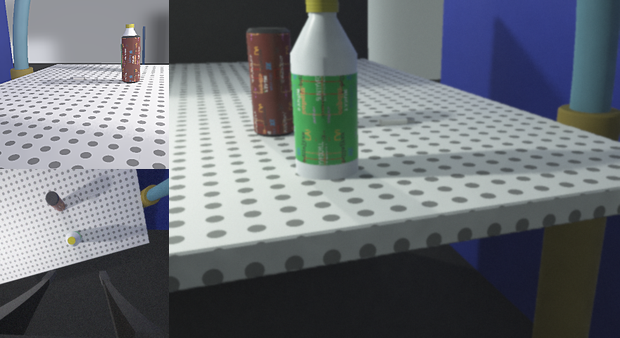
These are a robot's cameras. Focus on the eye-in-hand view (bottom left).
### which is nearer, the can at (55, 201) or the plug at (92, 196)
The can

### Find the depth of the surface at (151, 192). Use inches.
16.5 in

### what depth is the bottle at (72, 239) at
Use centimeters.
35.7 cm

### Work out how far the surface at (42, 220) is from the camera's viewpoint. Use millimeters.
498 mm

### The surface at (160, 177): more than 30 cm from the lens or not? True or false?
True

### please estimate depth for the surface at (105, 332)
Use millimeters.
1516 mm

